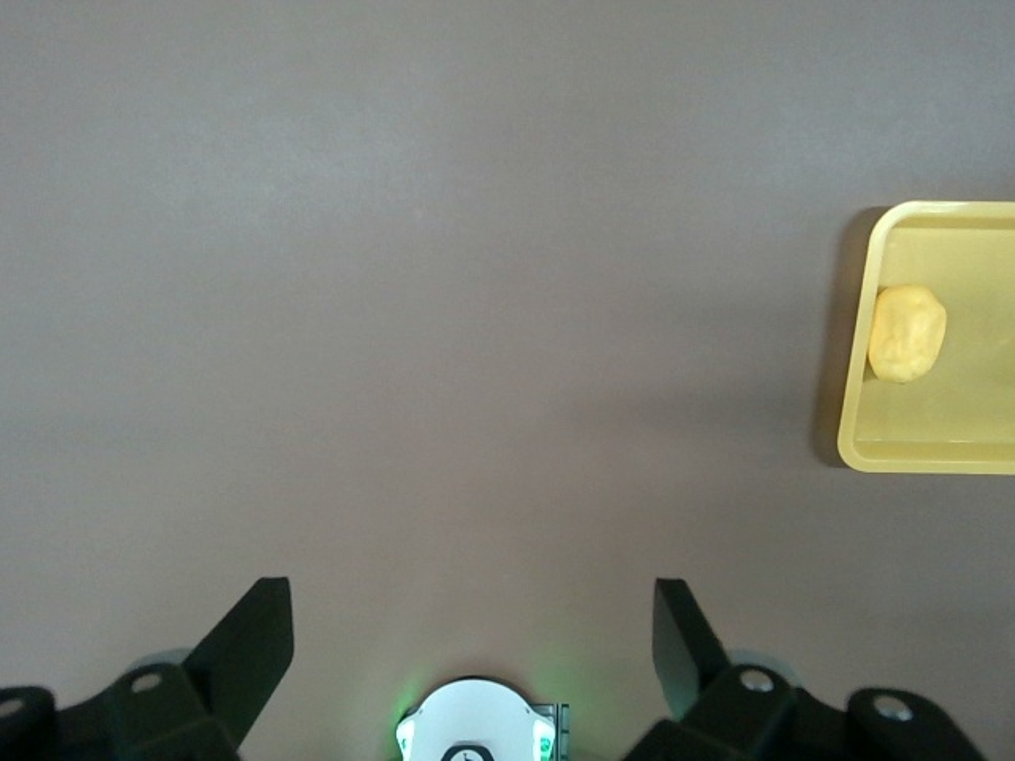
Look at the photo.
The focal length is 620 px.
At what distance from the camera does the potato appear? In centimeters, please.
~56.8cm
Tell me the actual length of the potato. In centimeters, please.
~9.1cm
